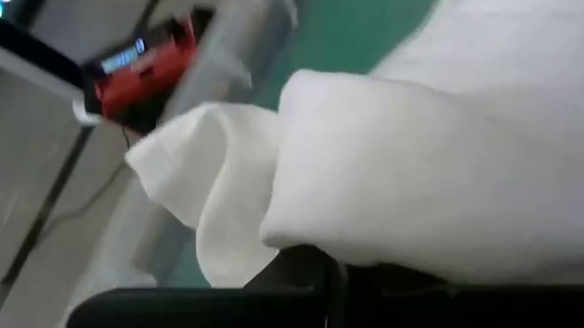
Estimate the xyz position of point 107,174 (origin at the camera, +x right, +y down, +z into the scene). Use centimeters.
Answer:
(-81.1, 4.9, 141.5)

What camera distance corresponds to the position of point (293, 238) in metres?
0.079

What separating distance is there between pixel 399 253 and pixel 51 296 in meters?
1.706

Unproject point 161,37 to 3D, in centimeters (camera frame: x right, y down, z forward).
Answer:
(-38.8, -37.6, 96.2)

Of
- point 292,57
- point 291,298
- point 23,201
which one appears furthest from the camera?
point 23,201

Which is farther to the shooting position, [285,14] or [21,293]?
[21,293]

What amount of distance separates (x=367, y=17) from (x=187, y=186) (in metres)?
0.229

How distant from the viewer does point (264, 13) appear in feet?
0.999

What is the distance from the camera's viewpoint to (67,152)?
1.533m

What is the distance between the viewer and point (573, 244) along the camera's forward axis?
0.073 m

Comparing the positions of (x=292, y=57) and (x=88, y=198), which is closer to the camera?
(x=292, y=57)

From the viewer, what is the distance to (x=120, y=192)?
4.478 feet

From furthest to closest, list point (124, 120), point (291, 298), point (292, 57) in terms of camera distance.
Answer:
point (124, 120) → point (292, 57) → point (291, 298)

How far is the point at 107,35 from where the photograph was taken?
1640 millimetres

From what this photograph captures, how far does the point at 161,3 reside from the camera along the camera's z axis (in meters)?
1.576

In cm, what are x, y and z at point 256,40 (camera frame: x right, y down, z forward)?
(-3.3, -11.3, 29.6)

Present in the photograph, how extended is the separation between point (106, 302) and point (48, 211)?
1.812 m

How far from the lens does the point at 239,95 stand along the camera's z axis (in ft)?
0.945

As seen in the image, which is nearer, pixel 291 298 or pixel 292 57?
pixel 291 298

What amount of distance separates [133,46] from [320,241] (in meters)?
1.110

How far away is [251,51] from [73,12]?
6.684 ft

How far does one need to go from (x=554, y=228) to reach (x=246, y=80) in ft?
0.837

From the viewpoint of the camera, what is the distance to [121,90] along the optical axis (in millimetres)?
996
